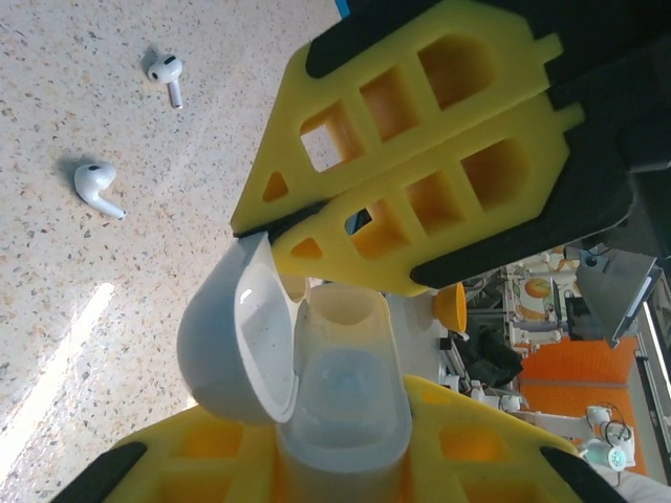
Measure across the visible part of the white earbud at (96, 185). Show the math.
Physical size ≈ 2.5 cm
Opposite edges: (92, 165), (103, 212)
Size in the image = sqrt((103 - 92)^2 + (212 - 165)^2) = 48 px
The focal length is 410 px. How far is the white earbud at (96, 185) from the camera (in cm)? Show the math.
Depth = focal length * physical size / size in the image = 410 * 2.5 / 48 = 21.4 cm
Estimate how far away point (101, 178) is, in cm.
20.2
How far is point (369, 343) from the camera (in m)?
0.081
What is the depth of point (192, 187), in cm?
27.8
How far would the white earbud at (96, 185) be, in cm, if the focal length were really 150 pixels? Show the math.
Depth = focal length * physical size / size in the image = 150 * 2.5 / 48 = 7.8 cm
